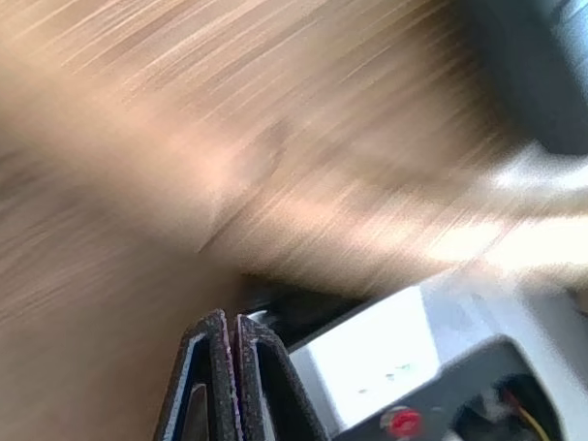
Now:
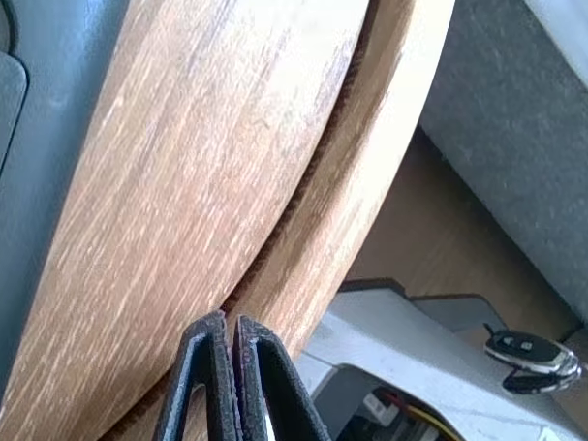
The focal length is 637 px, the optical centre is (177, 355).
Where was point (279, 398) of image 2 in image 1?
on the gripper
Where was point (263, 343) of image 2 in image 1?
on the gripper
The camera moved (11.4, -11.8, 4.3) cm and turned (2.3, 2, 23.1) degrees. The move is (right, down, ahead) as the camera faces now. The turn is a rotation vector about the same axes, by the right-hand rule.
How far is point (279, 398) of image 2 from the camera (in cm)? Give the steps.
In image 1: it moves with the camera, so can't triangulate
Estimated depth: about 10.3 cm
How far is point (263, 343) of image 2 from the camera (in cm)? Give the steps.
In image 1: it moves with the camera, so can't triangulate
Estimated depth: about 10.7 cm
